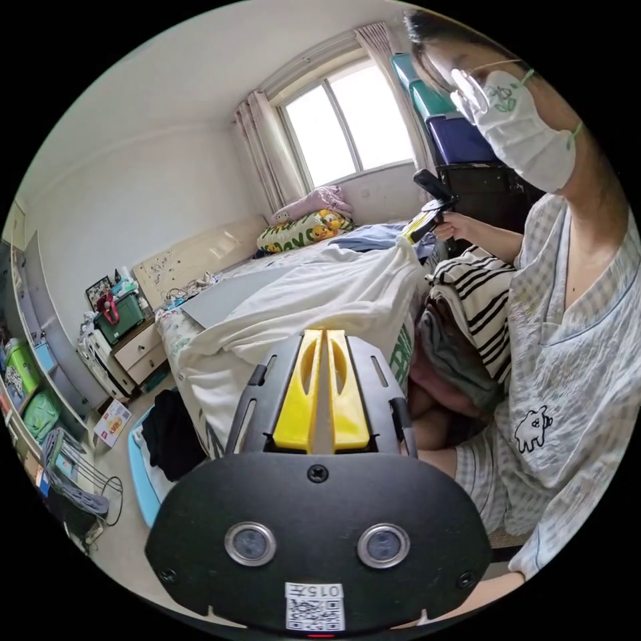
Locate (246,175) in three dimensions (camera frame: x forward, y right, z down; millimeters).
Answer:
(2664, -1460, -2851)

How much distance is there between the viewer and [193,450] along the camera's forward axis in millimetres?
538

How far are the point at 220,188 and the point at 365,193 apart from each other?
2.465 metres

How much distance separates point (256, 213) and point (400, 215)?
2.639 m

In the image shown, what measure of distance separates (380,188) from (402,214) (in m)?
0.423

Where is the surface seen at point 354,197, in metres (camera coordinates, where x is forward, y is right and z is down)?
(2.155, 0.423, -1.741)

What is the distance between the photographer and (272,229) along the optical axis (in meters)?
2.431

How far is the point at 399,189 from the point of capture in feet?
5.857

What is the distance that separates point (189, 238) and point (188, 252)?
0.240 m

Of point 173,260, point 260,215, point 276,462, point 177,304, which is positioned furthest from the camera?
point 260,215

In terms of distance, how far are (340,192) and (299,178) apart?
0.910 meters

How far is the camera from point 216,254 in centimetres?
266.9

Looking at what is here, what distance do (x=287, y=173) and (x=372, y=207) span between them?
146.1cm

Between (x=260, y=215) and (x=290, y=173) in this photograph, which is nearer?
(x=290, y=173)

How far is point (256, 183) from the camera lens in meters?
2.662

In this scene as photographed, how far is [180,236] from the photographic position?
220.1 centimetres

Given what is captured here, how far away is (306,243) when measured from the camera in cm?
204.5

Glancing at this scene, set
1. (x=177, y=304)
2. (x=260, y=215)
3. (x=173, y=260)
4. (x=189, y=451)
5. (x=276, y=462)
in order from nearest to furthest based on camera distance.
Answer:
(x=276, y=462), (x=189, y=451), (x=177, y=304), (x=173, y=260), (x=260, y=215)

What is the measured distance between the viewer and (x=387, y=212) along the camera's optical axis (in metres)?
2.053

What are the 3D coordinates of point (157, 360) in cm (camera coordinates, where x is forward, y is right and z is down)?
(169.5, -199.4, 40.1)

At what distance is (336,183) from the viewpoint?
7.284 feet

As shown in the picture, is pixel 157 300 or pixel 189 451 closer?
pixel 189 451
